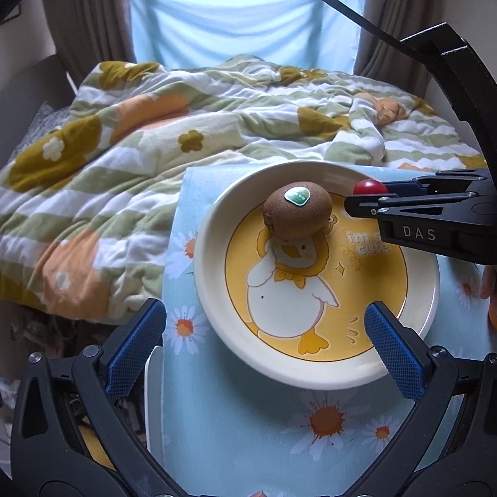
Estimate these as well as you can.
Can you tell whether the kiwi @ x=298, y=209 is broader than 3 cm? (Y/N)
Y
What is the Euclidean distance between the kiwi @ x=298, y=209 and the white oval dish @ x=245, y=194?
around 5.4 cm
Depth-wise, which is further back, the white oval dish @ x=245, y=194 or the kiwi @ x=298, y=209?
the white oval dish
